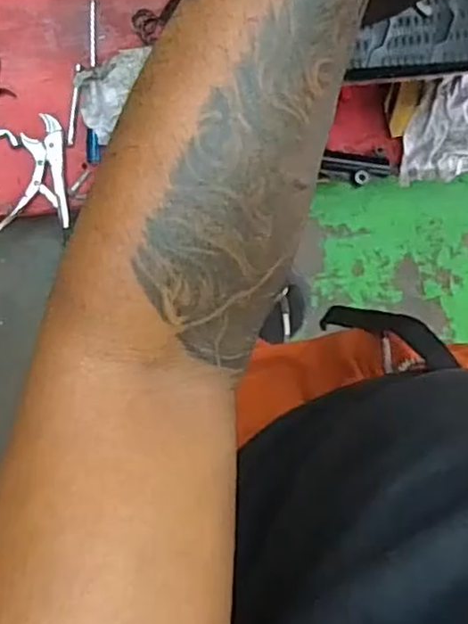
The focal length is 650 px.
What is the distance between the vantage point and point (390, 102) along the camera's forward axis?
3.614 ft

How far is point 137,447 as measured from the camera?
20.4cm

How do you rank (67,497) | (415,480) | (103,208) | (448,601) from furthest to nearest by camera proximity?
(415,480), (448,601), (103,208), (67,497)

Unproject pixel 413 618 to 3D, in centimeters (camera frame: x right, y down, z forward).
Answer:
(6.0, 10.2, 25.1)

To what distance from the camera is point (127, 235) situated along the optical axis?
0.211 metres

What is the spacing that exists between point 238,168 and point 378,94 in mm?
977

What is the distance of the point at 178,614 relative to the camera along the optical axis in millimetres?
185

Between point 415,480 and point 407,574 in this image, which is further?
point 415,480

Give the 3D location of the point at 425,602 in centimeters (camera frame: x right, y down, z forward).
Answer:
(6.5, 9.9, 25.5)

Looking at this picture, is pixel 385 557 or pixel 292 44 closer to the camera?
pixel 292 44

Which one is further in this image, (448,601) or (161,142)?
(448,601)

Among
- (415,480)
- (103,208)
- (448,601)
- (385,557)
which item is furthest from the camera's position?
(415,480)

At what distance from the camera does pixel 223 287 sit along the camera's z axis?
8.89 inches

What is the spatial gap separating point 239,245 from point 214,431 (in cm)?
6.3

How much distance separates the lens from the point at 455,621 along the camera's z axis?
245 mm

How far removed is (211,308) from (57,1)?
1019 mm

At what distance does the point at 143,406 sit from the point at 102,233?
5.8 centimetres

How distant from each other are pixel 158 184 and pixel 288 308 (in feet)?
3.536

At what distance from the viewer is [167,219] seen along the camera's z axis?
0.210m

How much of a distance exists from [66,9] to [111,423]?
1045 millimetres

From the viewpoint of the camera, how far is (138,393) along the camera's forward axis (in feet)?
0.708

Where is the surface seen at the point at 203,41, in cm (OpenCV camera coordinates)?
(-1.0, -9.4, 21.3)

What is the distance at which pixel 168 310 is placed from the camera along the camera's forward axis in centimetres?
21.8
